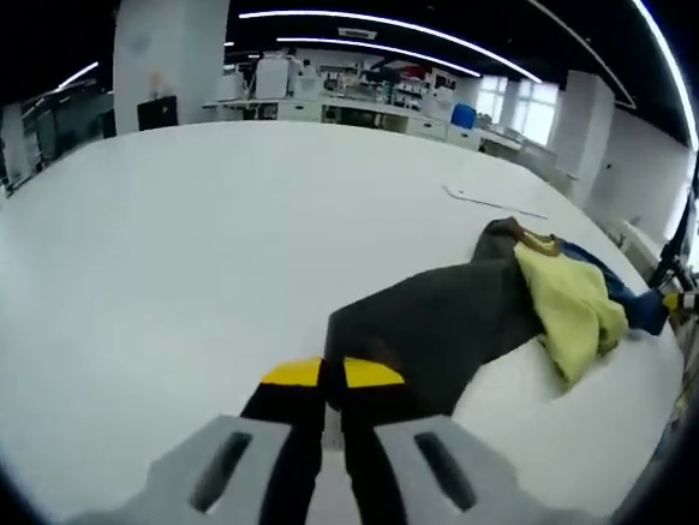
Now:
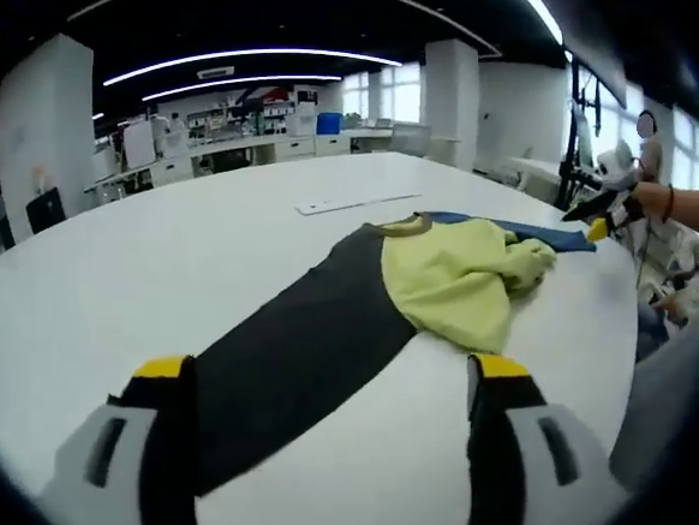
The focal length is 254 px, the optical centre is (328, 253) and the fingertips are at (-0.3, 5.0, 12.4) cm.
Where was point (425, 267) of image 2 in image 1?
[550, 287]
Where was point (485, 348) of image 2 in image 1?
[568, 374]
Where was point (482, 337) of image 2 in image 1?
[571, 360]
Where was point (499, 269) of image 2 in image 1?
[599, 313]
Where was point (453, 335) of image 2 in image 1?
[554, 352]
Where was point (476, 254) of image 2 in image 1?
[587, 293]
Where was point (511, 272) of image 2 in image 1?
[605, 322]
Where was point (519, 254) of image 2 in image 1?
[615, 309]
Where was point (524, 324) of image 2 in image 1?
[593, 379]
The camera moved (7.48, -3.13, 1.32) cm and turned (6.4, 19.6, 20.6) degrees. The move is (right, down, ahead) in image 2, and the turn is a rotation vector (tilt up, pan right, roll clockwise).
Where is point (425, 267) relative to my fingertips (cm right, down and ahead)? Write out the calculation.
Same point in image 1: (550, 287)
Lens distortion: too large to triangulate
Estimated depth ≈ 30.6 cm
Right of the camera ≈ 12.4 cm
Down from the camera ≈ 1.7 cm
Offset = (right, down, depth) − fingertips = (12.4, 1.7, 30.6) − (-0.3, 5.0, 12.4) = (12.7, -3.3, 18.2) cm
Is that point where the fingertips would close? no
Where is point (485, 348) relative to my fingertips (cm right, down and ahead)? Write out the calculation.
Same point in image 1: (568, 374)
Lens distortion: too large to triangulate
Estimated depth ≈ 18.1 cm
Right of the camera ≈ 13.9 cm
Down from the camera ≈ 8.4 cm
Offset = (right, down, depth) − fingertips = (13.9, 8.4, 18.1) − (-0.3, 5.0, 12.4) = (14.2, 3.4, 5.7) cm
Is that point where the fingertips would close? no
